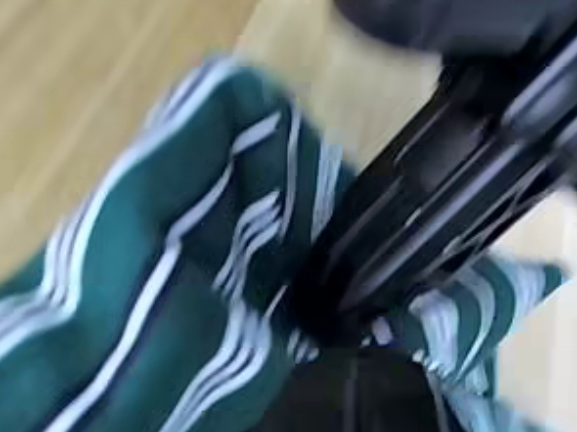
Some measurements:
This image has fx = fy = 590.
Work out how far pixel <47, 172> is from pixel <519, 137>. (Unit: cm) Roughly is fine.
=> Roughly 12cm.
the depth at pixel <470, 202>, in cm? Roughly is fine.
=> The camera is 15cm from pixel <470, 202>.
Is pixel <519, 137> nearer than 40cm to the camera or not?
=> yes
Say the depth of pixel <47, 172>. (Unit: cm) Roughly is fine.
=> It's 15cm away.
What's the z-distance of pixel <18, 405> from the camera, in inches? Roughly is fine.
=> The depth is 5in.
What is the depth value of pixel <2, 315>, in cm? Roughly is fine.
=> Somewhere near 13cm.
